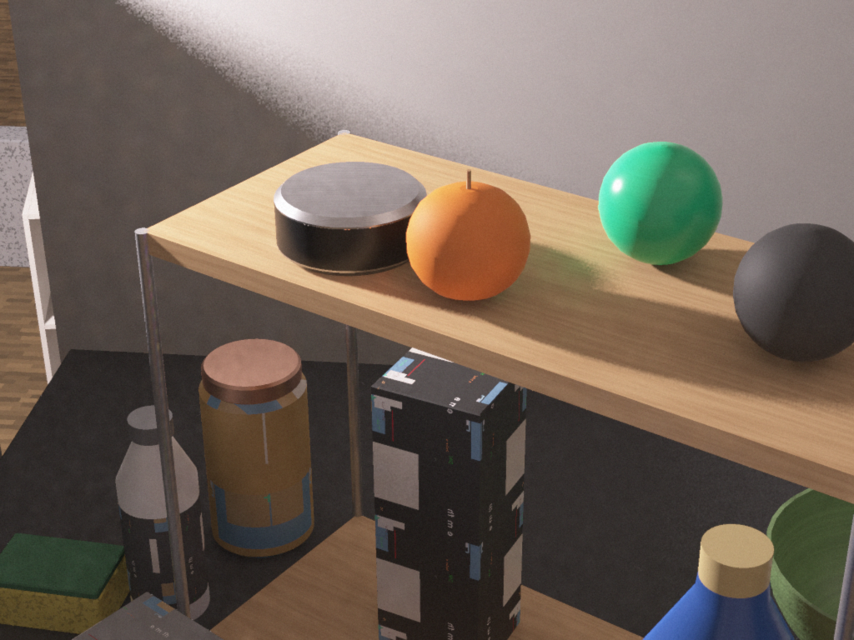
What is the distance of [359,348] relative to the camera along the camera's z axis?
1369 mm

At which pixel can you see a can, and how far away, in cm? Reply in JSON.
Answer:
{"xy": [346, 217], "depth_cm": 79.5}

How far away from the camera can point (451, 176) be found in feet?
3.06

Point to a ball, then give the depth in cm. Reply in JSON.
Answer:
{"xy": [798, 292], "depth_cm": 68.8}

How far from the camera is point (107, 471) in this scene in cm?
122.6

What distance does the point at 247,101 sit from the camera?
4.146 feet

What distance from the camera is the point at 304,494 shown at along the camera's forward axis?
1.11 meters

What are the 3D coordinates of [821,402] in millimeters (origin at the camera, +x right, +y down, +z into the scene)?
(184, 38, 696)

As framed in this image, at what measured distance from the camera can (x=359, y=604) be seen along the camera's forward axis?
1.05 meters

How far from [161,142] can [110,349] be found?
22.1 cm

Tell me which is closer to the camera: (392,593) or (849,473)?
(849,473)

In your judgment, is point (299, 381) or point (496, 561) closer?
point (496, 561)

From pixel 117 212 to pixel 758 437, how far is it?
79.7 cm

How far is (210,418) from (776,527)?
1.331ft

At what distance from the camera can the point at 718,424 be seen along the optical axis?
679 millimetres

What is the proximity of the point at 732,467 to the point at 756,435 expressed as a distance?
567 mm

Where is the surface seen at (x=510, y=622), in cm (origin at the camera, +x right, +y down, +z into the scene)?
(5.7, 20.6, 101.7)

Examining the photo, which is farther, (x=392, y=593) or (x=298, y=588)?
(x=298, y=588)

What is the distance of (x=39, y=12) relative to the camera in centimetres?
124.6
